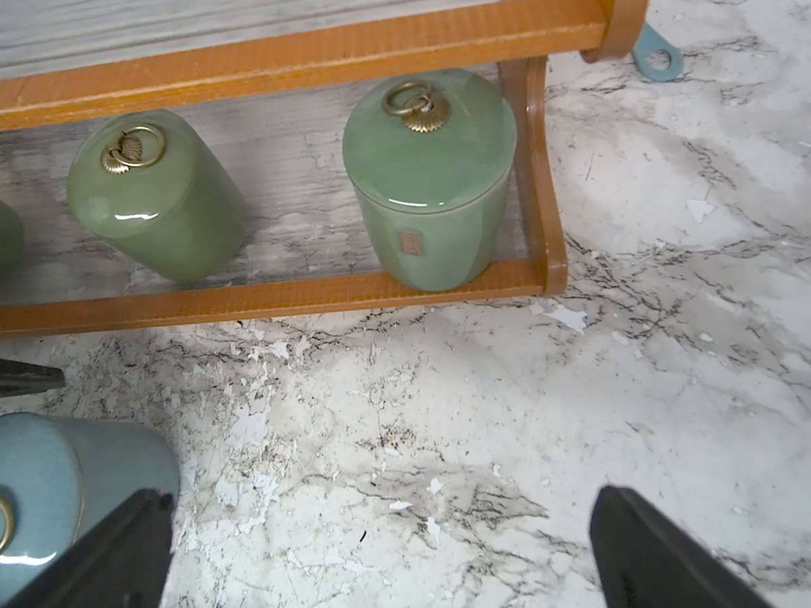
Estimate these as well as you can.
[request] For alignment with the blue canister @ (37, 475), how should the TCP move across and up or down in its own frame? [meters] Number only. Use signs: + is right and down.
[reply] (-0.142, 0.073)
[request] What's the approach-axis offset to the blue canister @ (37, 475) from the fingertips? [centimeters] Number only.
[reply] 6.9
